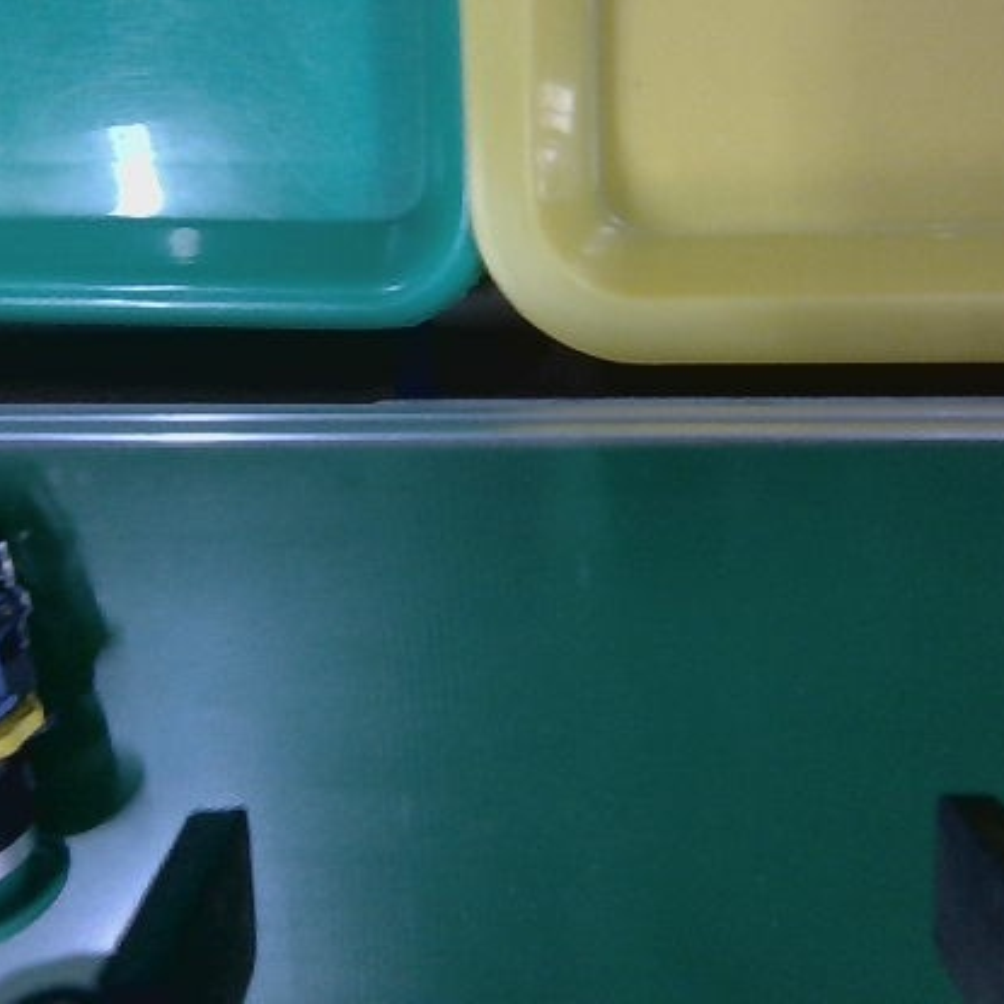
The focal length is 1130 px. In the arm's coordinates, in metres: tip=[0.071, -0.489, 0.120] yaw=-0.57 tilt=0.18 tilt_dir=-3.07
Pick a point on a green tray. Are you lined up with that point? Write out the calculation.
Green tray: at (54, 83)
Spot straight below the gripper: (608, 666)
Error right in the image ≈ -0.134 m
Error up in the image ≈ 0.115 m
Image right, in the arm's axes = (cos(yaw), sin(yaw)) = (cos(-0.57), sin(-0.57)) = (0.842, -0.540)
Image up, in the arm's axes = (-sin(yaw), cos(yaw)) = (0.540, 0.842)
Move = error right · image right + error up · image up = -0.134 · (0.842, -0.540) + 0.115 · (0.540, 0.842) = (-0.051, 0.169) m
Goal = tip + move = (0.071, -0.489) + (-0.051, 0.169) = (0.020, -0.320) m
Distance to move = √((-0.051)² + 0.169²) = 0.177 m
Lined up (within 0.02 m)? 0.177 ≥ 0.02, so no
